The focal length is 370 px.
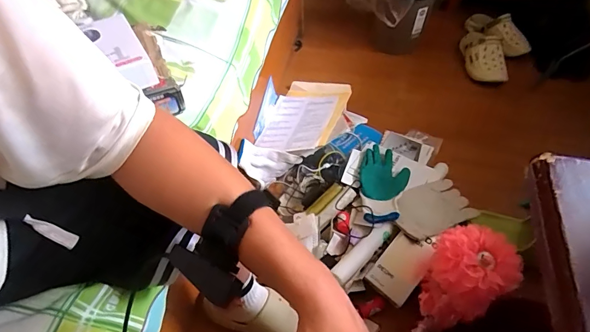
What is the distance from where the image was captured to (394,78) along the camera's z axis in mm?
1322

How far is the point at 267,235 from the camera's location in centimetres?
31.7

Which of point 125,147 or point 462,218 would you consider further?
point 462,218

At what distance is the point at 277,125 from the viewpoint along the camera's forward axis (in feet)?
3.805

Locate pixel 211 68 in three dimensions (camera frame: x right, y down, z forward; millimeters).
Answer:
(-167, -194, 734)

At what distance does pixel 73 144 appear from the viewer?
0.970ft

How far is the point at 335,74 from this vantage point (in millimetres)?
1375

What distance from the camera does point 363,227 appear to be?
2.851ft

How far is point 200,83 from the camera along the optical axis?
2.348 ft

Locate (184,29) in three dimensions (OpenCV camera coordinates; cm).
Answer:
(-23.2, -28.6, 77.1)

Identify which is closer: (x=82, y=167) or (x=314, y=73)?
(x=82, y=167)

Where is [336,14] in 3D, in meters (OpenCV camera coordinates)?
(0.170, -0.622, 1.510)

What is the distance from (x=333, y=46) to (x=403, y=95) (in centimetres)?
35.0

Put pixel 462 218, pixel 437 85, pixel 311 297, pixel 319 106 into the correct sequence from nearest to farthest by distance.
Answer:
pixel 311 297
pixel 462 218
pixel 319 106
pixel 437 85

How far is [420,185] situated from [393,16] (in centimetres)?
63.8

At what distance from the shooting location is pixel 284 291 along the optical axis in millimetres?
320

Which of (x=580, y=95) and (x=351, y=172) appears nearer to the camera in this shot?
(x=351, y=172)

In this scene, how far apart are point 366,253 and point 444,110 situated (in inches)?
25.74

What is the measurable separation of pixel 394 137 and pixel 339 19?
0.626 metres

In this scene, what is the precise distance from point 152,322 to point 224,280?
0.818 feet

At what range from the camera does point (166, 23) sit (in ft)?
2.609

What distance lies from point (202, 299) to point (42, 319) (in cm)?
42.2

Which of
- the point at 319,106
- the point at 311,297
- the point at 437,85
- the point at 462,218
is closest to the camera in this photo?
the point at 311,297
